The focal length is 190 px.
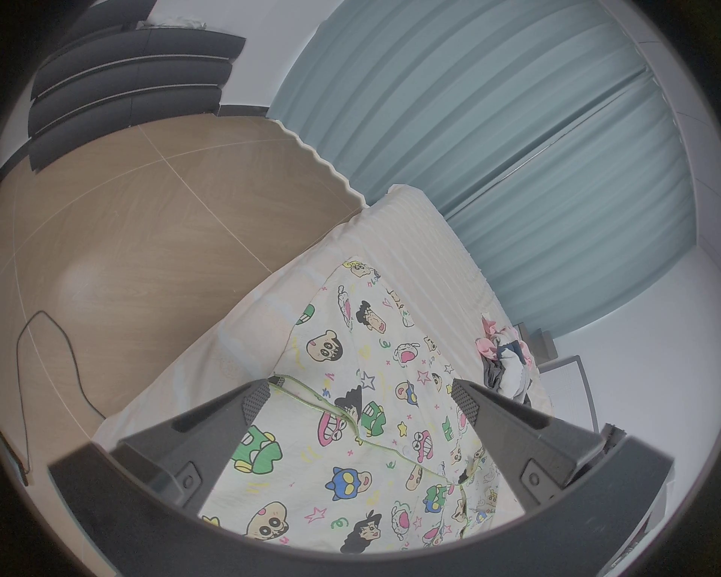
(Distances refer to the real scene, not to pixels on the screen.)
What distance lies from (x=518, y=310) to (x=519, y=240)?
2.313 ft

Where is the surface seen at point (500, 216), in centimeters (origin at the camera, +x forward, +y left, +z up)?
(110.5, -96.5, 49.4)

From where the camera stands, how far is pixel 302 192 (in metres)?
1.04

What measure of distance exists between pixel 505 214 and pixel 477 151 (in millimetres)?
455

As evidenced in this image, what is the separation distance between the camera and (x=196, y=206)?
58.9cm

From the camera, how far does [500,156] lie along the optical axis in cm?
89.4

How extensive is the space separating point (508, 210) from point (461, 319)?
104.7 centimetres

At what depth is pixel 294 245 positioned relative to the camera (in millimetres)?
833

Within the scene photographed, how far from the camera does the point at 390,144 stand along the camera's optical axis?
1.12 metres

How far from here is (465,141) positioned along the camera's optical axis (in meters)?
0.94

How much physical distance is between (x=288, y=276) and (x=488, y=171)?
1371mm

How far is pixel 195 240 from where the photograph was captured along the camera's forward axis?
54.5 cm

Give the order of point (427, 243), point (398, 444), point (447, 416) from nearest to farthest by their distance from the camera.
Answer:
point (398, 444) < point (447, 416) < point (427, 243)

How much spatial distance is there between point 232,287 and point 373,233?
49.1cm

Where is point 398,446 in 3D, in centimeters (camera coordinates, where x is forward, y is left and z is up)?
(22.3, -5.5, -22.1)

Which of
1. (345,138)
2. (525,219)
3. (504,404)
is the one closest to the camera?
(504,404)

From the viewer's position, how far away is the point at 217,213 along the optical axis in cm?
64.2

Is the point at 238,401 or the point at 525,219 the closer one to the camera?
the point at 238,401

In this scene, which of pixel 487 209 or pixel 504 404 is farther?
pixel 487 209

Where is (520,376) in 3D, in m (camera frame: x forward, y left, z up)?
(0.477, -0.513, -0.280)

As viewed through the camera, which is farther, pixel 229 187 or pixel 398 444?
pixel 229 187

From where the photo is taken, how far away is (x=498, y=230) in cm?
116.7

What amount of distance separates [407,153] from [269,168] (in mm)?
877
